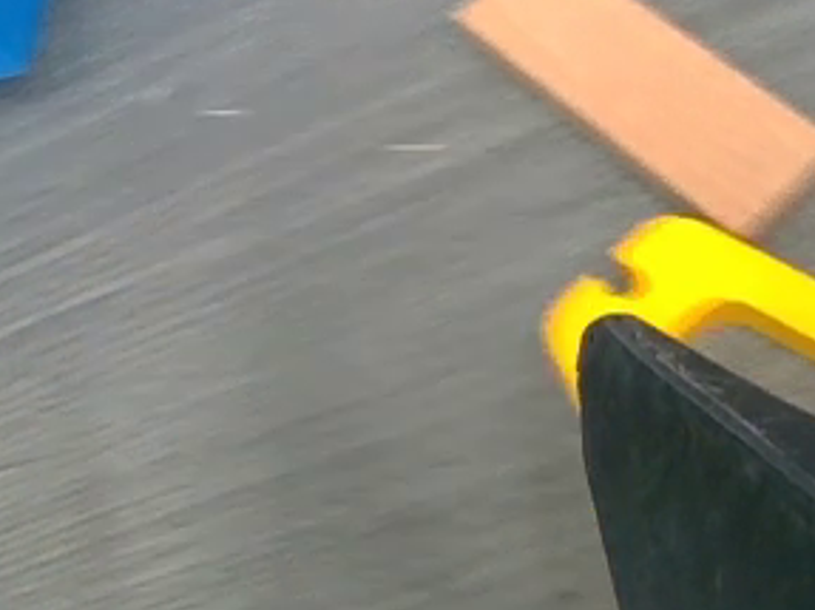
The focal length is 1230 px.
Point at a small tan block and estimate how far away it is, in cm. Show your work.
Location: (634, 78)
Endpoints: (604, 141), (685, 31)
Apparent size = sqrt((685 - 604)^2 + (141 - 31)^2) = 137 px
True size: about 2.7 cm
Depth = focal length * true size / apparent size = 1230 * 2.7 / 137 = 24.2 cm
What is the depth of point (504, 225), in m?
0.251
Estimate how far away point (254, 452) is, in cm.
25.3
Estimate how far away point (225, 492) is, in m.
0.252
